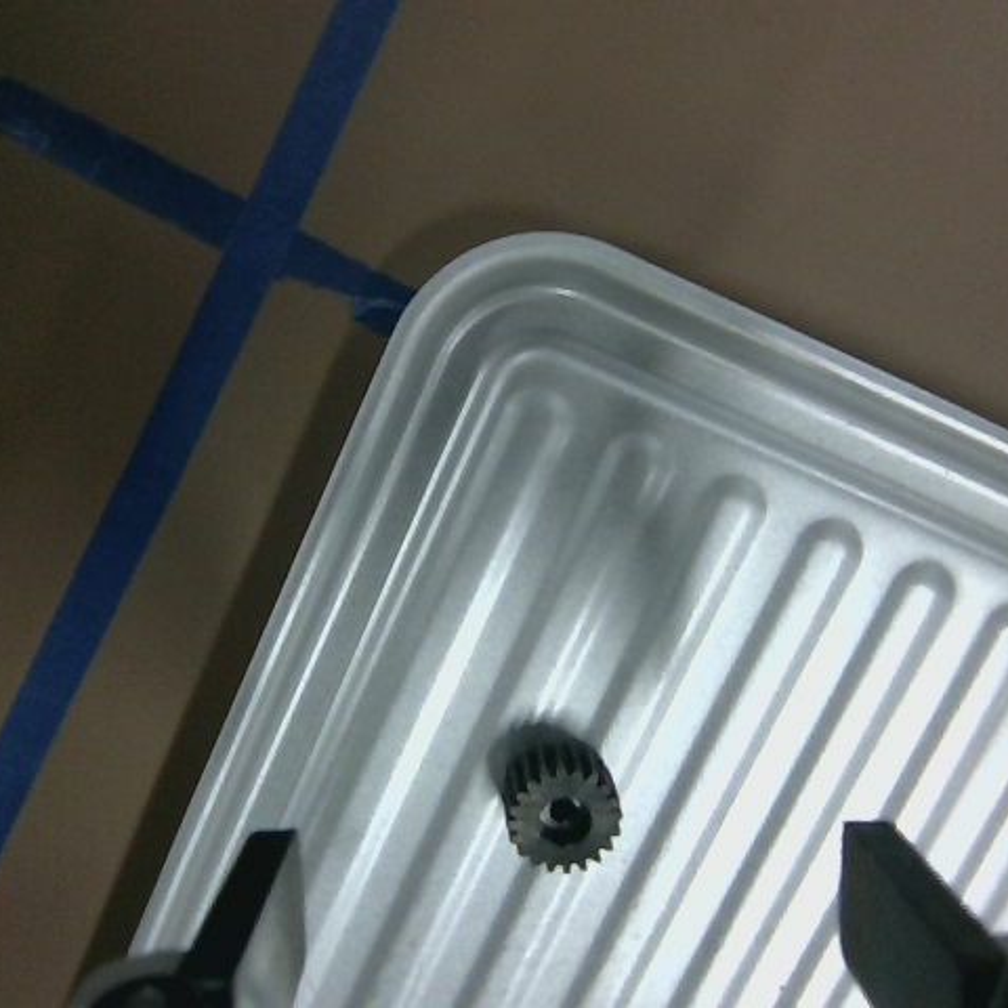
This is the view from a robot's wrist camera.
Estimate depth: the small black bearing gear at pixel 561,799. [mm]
180 millimetres

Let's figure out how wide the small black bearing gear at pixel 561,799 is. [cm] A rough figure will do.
2 centimetres

